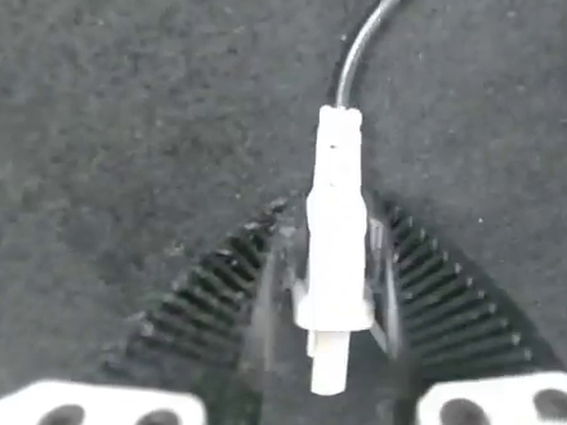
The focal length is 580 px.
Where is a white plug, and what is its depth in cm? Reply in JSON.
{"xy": [331, 302], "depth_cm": 11.0}
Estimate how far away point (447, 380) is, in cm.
8.2
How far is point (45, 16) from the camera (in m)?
0.101
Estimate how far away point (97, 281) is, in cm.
12.2
